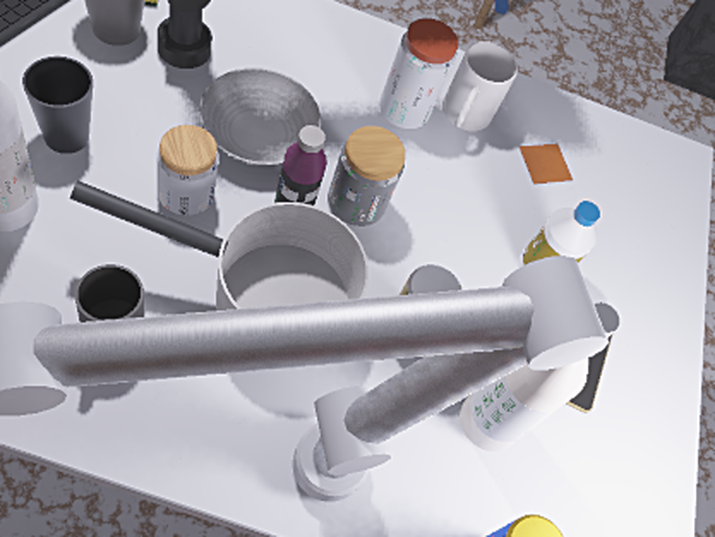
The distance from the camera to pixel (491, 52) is 115 centimeters.
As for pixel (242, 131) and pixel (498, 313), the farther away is pixel (242, 131).
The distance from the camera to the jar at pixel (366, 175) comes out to 97 centimeters.
